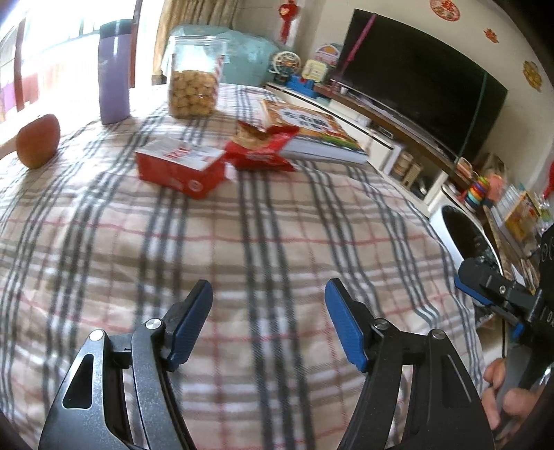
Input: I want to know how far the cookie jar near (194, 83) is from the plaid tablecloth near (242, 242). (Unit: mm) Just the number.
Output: 285
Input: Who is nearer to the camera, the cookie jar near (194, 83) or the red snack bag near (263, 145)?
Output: red snack bag
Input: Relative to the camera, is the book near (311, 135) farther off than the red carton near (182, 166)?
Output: Yes
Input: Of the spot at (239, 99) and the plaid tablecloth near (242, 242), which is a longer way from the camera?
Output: spot at (239, 99)
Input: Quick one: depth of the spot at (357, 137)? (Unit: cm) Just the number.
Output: 124.8
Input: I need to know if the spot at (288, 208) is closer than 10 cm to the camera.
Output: No
